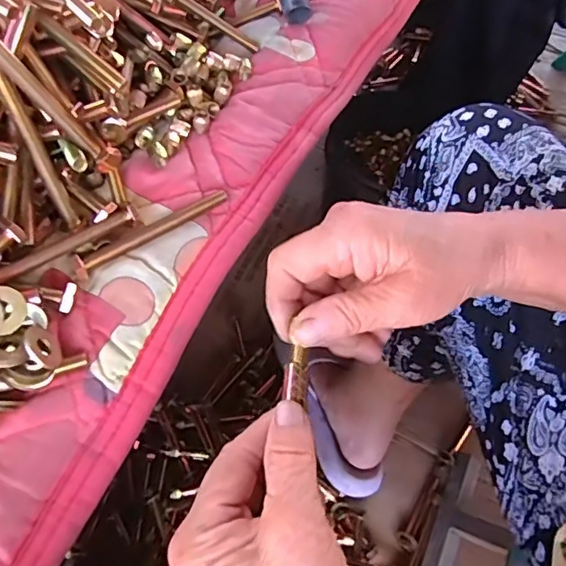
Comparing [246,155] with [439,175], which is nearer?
[246,155]

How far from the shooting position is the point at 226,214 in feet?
1.130

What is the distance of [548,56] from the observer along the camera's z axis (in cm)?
111.3

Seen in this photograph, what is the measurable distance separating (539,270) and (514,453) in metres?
0.192

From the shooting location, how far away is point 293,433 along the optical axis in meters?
0.233

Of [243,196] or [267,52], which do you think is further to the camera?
[267,52]

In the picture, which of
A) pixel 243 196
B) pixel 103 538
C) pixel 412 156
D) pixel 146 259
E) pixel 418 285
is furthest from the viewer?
pixel 103 538

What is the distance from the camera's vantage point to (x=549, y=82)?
1093mm

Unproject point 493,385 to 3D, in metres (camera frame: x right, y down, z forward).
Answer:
(0.156, 0.075, 0.413)

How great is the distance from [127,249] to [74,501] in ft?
0.447

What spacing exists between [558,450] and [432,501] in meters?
0.359

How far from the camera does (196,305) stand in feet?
1.024

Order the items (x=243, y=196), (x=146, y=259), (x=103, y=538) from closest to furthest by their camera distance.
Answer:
1. (x=146, y=259)
2. (x=243, y=196)
3. (x=103, y=538)

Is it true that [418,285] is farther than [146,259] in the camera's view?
No

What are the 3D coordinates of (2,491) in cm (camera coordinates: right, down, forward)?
(-13.2, 9.7, 25.8)

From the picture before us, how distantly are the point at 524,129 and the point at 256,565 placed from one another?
0.360 metres

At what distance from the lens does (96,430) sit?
28.5 centimetres

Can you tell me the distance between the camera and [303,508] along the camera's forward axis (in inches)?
8.32

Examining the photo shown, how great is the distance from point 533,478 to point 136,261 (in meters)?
0.305

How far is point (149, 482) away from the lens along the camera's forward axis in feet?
2.125

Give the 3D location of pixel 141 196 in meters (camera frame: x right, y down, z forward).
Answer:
(-0.093, -0.058, 0.345)

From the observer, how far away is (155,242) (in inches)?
12.68

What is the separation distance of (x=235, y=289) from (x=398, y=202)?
1.296 ft
